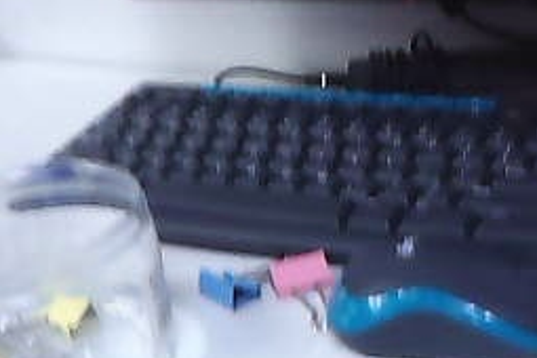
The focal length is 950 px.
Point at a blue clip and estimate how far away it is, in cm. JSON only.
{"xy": [228, 289], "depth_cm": 40.6}
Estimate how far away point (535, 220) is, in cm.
40.4
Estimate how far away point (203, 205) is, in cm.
45.6
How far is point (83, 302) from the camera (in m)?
0.326
